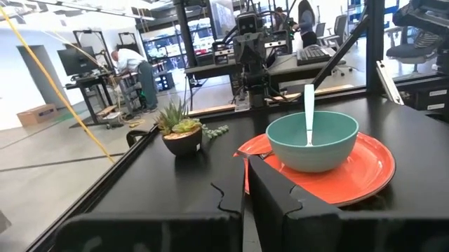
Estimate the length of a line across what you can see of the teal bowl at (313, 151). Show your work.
Physical size ≈ 12.4 cm
Edges: (269, 141), (354, 141)
Size in pixels = 354 - 269 = 85 px
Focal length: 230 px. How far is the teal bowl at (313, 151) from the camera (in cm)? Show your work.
Distance = focal length × physical size / size in pixels = 230 × 12.4 / 85 = 33.6 cm
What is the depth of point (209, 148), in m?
0.576
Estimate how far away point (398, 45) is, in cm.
298.7
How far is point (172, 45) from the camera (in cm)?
493.6
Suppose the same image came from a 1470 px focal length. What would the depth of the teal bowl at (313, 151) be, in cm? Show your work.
Distance = focal length × physical size / size in pixels = 1470 × 12.4 / 85 = 214.4 cm
